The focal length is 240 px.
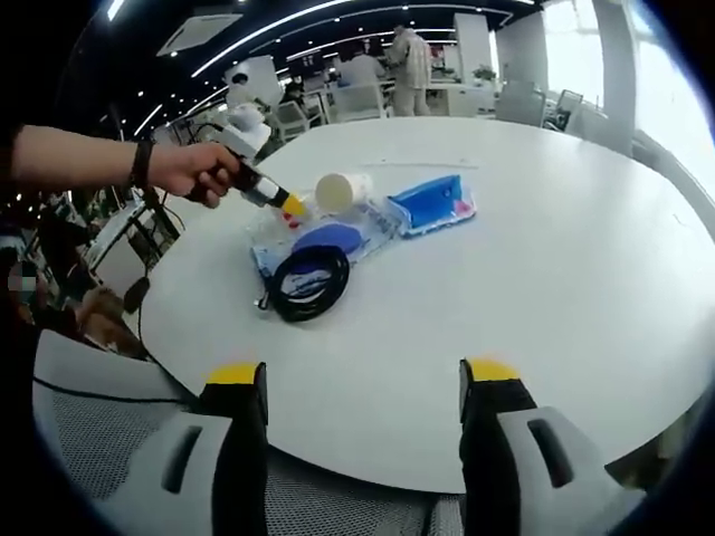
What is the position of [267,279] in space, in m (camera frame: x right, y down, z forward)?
(-0.124, 0.020, 0.296)

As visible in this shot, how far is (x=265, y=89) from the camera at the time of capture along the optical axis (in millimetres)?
3371

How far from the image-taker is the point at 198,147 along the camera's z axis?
0.739 ft

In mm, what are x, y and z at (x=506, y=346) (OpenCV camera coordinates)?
(144, 82, 192)

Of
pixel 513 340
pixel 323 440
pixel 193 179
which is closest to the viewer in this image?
pixel 323 440

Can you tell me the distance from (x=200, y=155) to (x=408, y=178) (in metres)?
0.387

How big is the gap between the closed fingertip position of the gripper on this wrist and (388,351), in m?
0.098

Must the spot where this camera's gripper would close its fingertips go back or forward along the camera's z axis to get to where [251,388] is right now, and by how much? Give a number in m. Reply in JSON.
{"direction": "back", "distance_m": 0.050}

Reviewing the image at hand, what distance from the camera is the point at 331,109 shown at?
3.138m

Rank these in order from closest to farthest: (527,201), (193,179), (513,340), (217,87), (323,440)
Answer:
(323,440)
(513,340)
(193,179)
(527,201)
(217,87)

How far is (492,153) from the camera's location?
511 mm

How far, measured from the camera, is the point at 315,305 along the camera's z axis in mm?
260

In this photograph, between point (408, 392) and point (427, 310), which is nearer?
point (408, 392)

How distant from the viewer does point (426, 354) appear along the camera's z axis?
8.22 inches

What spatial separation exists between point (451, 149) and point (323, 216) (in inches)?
16.53

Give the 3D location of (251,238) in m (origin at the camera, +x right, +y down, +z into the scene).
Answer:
(-0.208, -0.050, 0.415)

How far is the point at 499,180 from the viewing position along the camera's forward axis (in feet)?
1.336

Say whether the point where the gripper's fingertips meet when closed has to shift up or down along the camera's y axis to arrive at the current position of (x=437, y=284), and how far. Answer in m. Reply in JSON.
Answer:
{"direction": "up", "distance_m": 0.032}

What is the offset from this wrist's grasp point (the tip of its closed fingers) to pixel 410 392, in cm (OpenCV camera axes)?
(3.3, 5.9, 5.8)

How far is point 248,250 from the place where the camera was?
1.271 ft

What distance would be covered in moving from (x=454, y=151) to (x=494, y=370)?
605 millimetres

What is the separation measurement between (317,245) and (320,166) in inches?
14.33

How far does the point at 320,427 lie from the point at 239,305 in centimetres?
20.4

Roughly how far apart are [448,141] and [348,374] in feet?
2.210

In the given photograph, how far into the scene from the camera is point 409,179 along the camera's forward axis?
0.460 metres

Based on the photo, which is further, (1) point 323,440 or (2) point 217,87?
(2) point 217,87
